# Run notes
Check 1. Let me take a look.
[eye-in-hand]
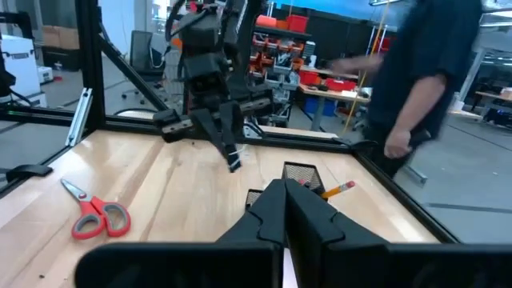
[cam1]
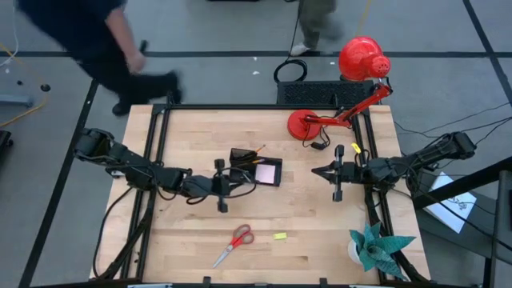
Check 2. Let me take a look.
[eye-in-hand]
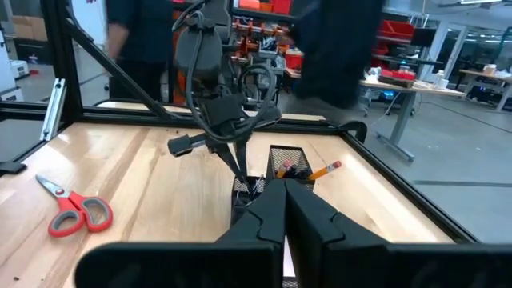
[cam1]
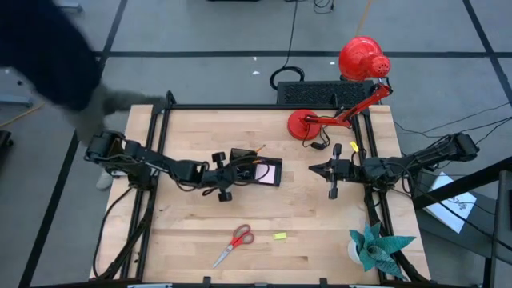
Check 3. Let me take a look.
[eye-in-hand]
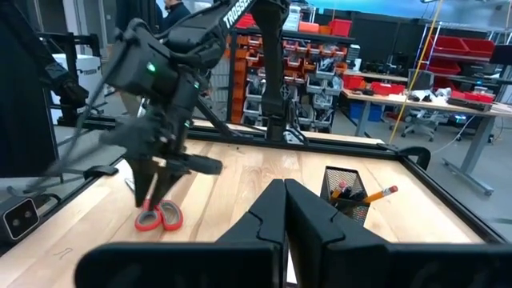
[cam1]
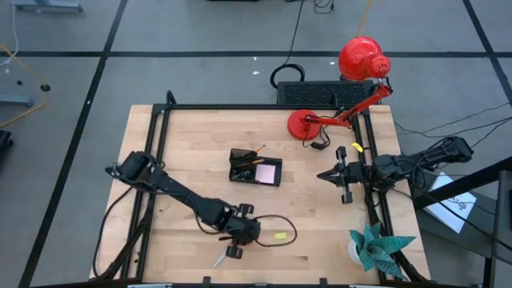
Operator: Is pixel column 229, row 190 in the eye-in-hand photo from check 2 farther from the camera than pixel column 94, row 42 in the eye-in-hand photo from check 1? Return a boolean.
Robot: false
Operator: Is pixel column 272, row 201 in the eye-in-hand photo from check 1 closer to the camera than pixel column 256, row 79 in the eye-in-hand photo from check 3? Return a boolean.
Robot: true
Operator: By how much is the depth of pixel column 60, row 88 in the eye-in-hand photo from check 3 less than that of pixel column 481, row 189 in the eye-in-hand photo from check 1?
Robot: 197.3 centimeters
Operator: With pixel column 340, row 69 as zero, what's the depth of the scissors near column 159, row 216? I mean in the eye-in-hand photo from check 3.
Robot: around -171.9 centimeters
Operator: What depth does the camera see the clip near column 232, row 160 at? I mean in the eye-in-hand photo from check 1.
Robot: around 35.6 centimeters
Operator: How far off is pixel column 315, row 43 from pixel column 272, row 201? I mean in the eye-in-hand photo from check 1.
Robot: around 405.0 centimeters
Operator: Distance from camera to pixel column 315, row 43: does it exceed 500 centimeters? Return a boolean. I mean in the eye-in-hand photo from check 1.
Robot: false
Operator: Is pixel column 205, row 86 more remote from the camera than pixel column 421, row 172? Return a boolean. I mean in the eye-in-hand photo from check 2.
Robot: false
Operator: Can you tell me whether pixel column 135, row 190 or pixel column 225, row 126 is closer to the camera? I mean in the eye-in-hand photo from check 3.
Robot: pixel column 135, row 190
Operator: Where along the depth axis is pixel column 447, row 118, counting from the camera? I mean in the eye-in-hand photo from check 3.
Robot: around 364.3 centimeters
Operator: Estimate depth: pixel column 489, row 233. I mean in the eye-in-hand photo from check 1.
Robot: around 197.2 centimeters
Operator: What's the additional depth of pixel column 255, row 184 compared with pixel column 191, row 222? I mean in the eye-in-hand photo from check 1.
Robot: around 13.5 centimeters
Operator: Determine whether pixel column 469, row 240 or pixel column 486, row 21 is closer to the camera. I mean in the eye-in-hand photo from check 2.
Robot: pixel column 469, row 240
